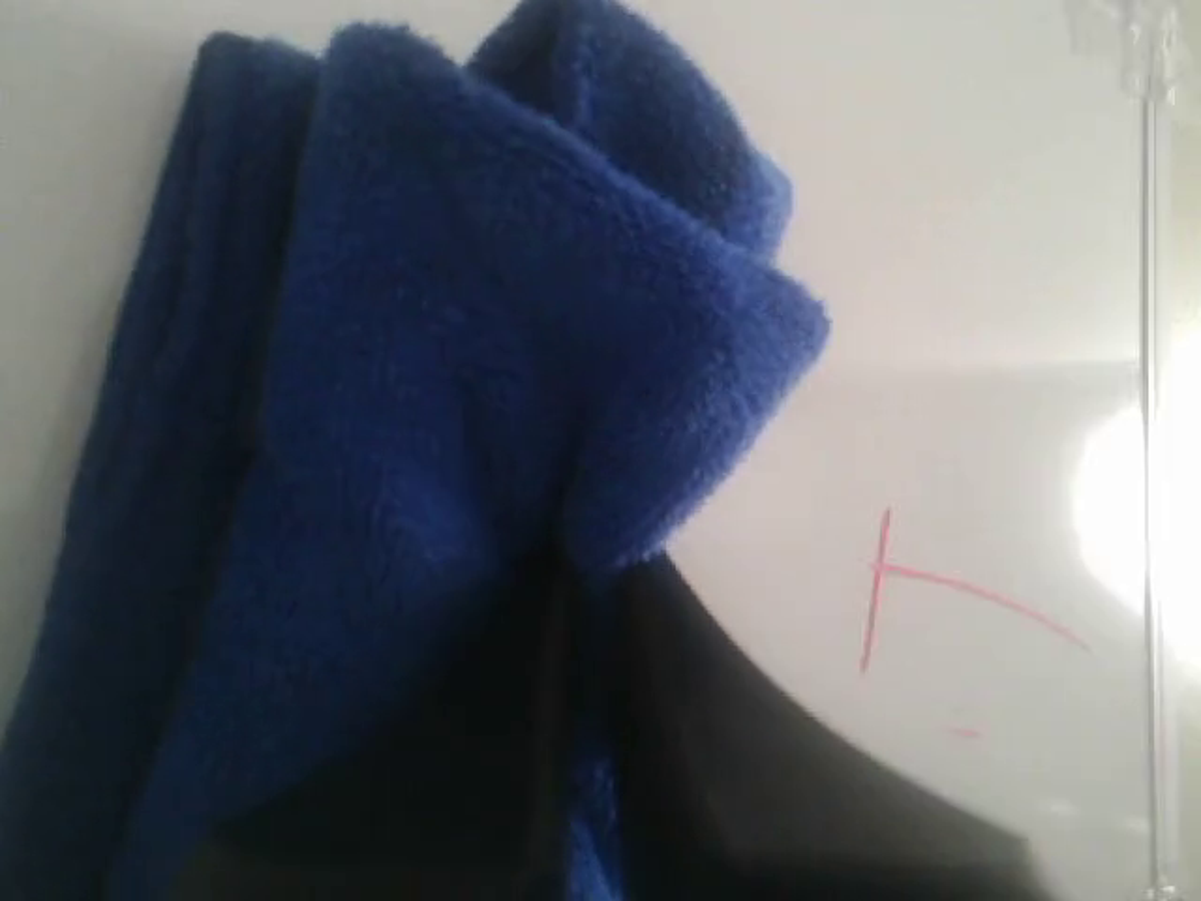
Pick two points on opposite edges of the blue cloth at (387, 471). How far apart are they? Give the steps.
True size ~ 7.0 cm
Edge pixels: (101, 393), (660, 546)
Size in pixels = sqrt((660 - 101)**2 + (546 - 393)**2) = 580 px
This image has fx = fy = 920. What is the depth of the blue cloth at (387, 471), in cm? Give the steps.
Depth = focal length * true size / size in pixels = 920 * 7.0 / 580 = 11.1 cm
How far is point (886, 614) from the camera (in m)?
0.21
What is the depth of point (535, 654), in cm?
8.6
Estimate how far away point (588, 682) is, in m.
0.11
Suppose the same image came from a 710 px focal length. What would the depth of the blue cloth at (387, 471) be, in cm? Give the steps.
Depth = focal length * true size / size in pixels = 710 * 7.0 / 580 = 8.6 cm
